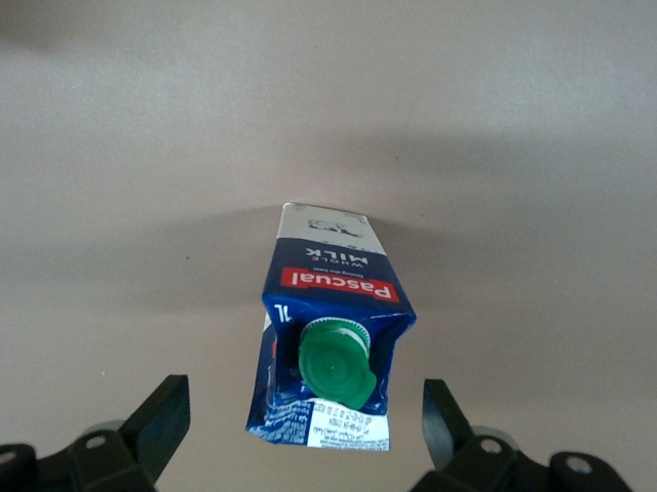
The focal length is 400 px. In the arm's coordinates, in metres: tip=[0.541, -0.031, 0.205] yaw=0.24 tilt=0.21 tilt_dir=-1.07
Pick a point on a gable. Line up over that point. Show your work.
Gable: pixel (304, 431)
Spot straight below the gripper: (306, 390)
Offset right in the picture ≈ -0.002 m
Offset up in the picture ≈ -0.023 m
Picture right, in the arm's axes = (cos(yaw), sin(yaw)) = (cos(0.24), sin(0.24)) = (0.971, 0.238)
Picture up, in the arm's axes = (-sin(yaw), cos(yaw)) = (-0.238, 0.971)
Move = offset right × picture right + offset up × picture up = -0.002 × (0.971, 0.238) + (-0.023) × (-0.238, 0.971) = (0.004, -0.023) m
Target = tip + move = (0.541, -0.031) + (0.004, -0.023) = (0.545, -0.054) m
Length of the move = √(0.004² + (-0.023)²) = 0.023 m
Lined up already (within 0.02 m)? 0.023 ≥ 0.02, so no
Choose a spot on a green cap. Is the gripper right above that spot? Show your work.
Green cap: pixel (335, 360)
Spot straight below the gripper: (306, 390)
Offset right in the picture ≈ 0.013 m
Offset up in the picture ≈ 0.015 m
Picture right, in the arm's axes = (cos(yaw), sin(yaw)) = (cos(0.24), sin(0.24)) = (0.971, 0.238)
Picture up, in the arm's axes = (-sin(yaw), cos(yaw)) = (-0.238, 0.971)
Move = offset right × picture right + offset up × picture up = 0.013 × (0.971, 0.238) + 0.015 × (-0.238, 0.971) = (0.009, 0.018) m
Target = tip + move = (0.541, -0.031) + (0.009, 0.018) = (0.550, -0.013) m
Length of the move = √(0.009² + 0.018²) = 0.02012 m
Lined up (within 0.02 m)? 0.02012 ≥ 0.02, so no
